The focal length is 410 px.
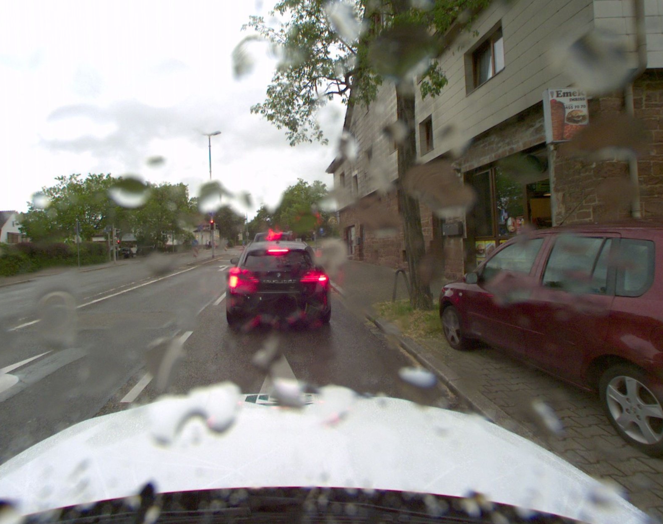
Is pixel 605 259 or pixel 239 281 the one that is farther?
pixel 239 281

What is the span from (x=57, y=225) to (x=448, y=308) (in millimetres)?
54667

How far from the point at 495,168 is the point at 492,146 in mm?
640

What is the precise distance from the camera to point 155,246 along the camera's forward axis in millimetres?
57154

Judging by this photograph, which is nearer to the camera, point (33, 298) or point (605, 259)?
point (605, 259)

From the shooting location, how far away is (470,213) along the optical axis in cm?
1164

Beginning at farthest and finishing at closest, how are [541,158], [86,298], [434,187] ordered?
[434,187], [86,298], [541,158]

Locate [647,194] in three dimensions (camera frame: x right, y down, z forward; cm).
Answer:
(501, -111, 737)

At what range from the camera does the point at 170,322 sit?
7.29 meters

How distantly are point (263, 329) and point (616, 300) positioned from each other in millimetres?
4683

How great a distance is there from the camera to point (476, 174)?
11.3 meters

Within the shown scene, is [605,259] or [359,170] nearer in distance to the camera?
[605,259]

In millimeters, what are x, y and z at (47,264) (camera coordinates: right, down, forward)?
(-18456, 211, 23999)

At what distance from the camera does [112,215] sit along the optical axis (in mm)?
52362

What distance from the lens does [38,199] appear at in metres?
50.3

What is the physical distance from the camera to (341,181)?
26.7m

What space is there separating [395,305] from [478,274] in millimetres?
2991

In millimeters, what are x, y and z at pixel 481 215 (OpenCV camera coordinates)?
(3806, -1222, 11337)

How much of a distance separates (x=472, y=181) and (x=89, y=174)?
57418 millimetres

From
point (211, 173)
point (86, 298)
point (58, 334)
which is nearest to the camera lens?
point (58, 334)

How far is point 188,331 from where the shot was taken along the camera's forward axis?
6439 mm

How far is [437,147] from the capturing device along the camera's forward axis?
12470 mm

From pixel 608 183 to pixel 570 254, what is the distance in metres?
4.33
